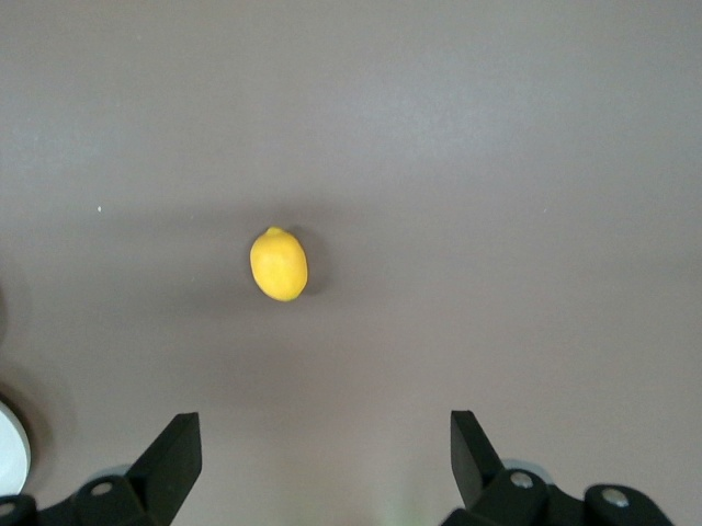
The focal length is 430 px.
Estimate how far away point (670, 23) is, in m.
0.48
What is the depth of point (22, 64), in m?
0.50
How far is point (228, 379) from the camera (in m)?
0.59
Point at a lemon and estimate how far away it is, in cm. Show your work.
Pixel: (279, 262)
Edges: (255, 241), (303, 289)
Size in pixels = √((303 − 255)² + (289 − 241)²) = 68 px
True size ≈ 8.2 cm
Distance from the camera = focal length × true size ÷ size in pixels = 430 × 8.2 ÷ 68 = 51.9 cm
